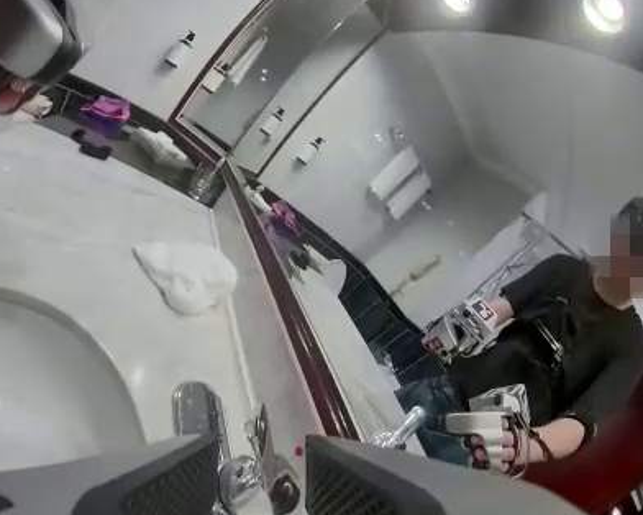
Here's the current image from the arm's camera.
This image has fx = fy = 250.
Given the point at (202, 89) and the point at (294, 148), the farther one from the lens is the point at (294, 148).
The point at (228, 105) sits 1.49 m from the camera.
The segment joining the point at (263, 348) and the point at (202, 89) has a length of 1.20 m.
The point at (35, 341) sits 0.13 m from the camera.
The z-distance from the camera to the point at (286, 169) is 1.35 m.
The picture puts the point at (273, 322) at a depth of 0.34 m.
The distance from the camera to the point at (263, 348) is 0.33 m.
